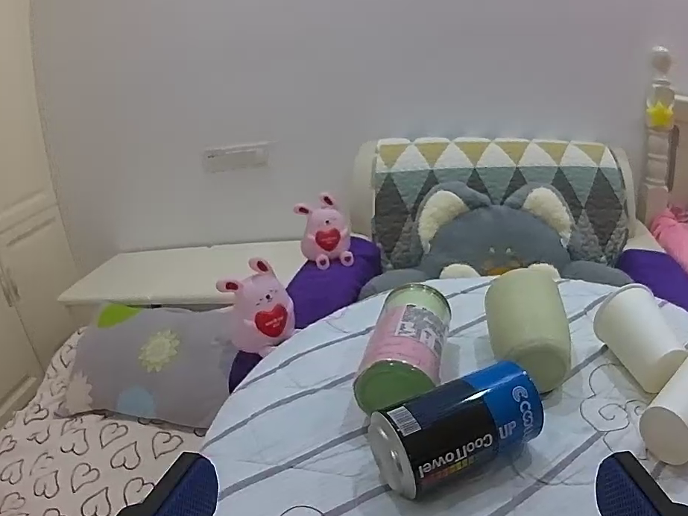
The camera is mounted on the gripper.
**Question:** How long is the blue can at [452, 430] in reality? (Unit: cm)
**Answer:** around 11.8cm

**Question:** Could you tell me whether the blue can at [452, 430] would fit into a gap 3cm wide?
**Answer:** no

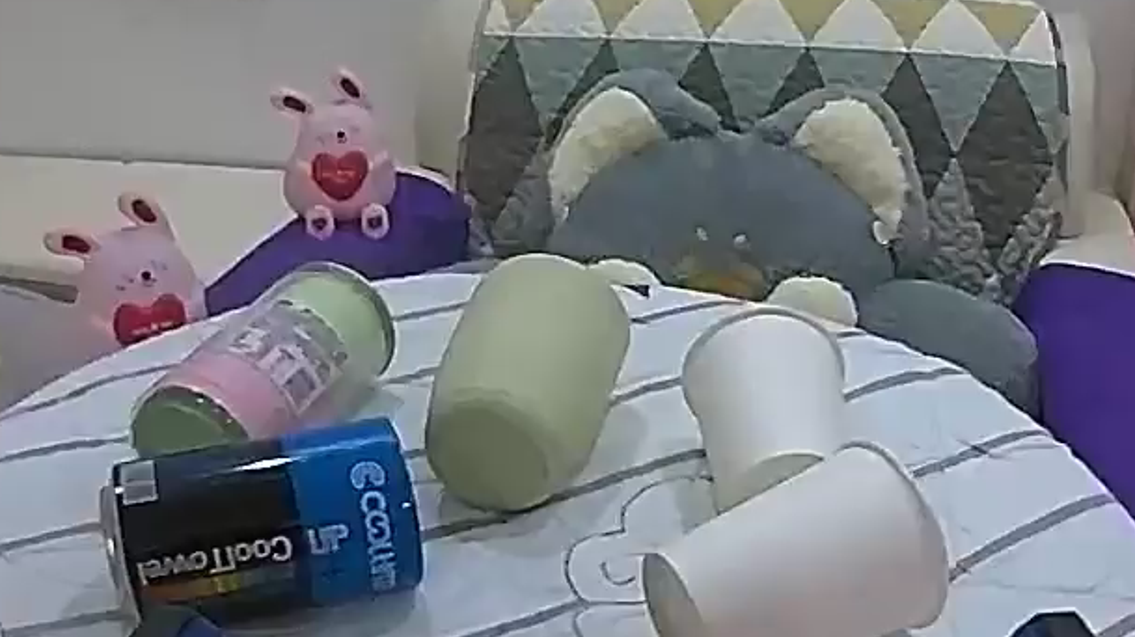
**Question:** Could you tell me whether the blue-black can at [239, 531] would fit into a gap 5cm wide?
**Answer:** no

